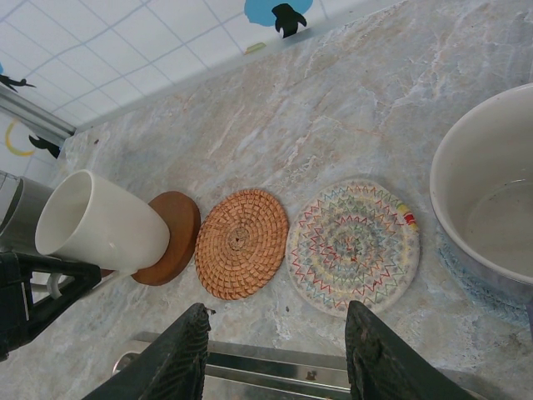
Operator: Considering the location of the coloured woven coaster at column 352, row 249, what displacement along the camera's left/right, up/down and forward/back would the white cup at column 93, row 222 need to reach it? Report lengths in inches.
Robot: 8.2 to the right, then 0.7 down, then 1.0 back
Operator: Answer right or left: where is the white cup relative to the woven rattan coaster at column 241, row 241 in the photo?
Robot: left
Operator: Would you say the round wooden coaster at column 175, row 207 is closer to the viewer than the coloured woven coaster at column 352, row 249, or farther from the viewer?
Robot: farther
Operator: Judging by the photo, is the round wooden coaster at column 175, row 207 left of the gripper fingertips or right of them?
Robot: left
